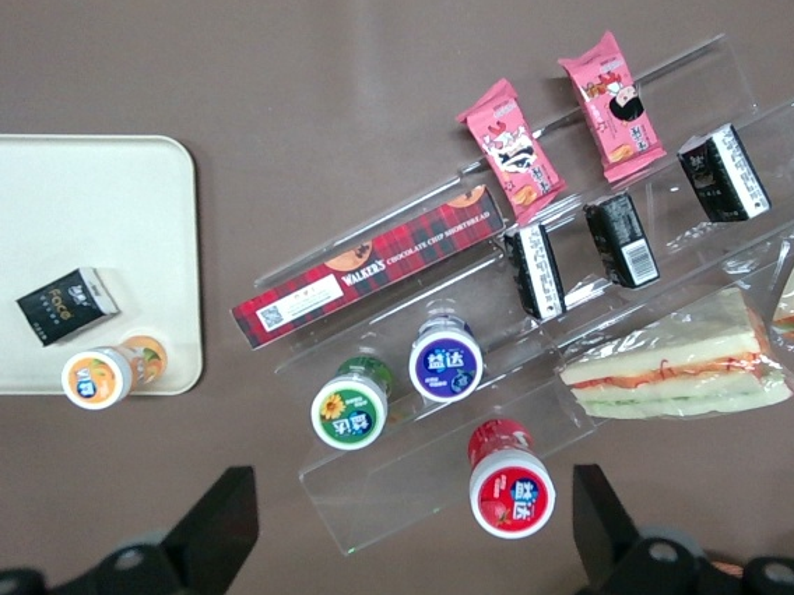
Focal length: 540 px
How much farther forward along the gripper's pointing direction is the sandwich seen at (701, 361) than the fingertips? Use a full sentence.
Along where the gripper points, the separation between its tips and the sandwich seen at (701, 361) is 18.2 cm.
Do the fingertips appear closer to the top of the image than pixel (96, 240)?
No.
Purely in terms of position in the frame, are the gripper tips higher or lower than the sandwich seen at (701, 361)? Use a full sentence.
The gripper tips are lower in the frame.
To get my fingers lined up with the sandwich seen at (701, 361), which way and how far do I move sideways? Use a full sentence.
The left-right offset of the sandwich seen at (701, 361) with respect to the end effector is 16.4 cm right.
